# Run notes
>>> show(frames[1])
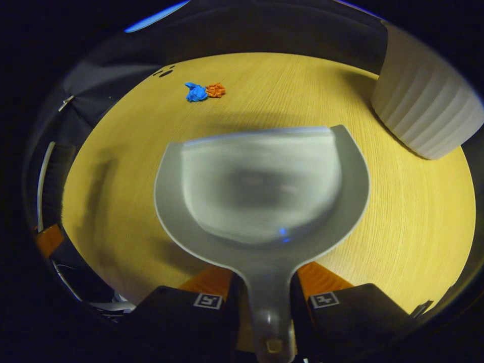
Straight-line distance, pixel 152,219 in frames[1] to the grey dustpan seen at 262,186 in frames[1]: 13 cm.
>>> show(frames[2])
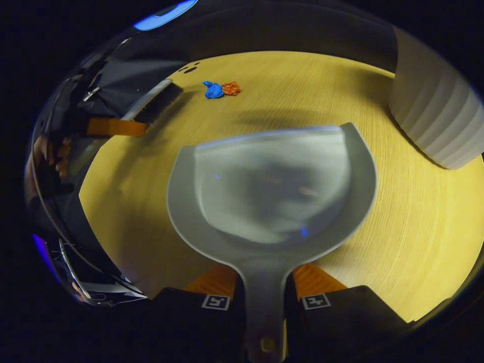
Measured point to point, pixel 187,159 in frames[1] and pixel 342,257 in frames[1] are 20 cm apart.
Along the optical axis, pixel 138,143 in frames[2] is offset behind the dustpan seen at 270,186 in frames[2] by 12 cm.
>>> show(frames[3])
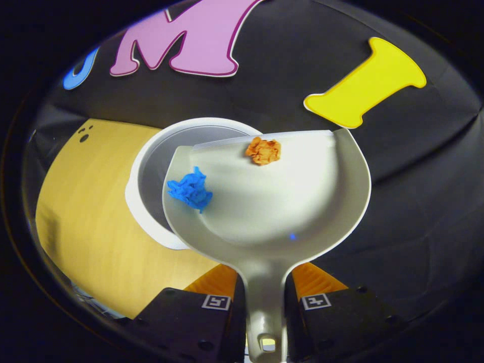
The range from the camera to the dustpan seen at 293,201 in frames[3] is 15 cm.
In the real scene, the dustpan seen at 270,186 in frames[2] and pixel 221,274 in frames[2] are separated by 10 cm, point to point.
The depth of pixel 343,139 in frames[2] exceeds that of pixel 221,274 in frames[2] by 3 cm.
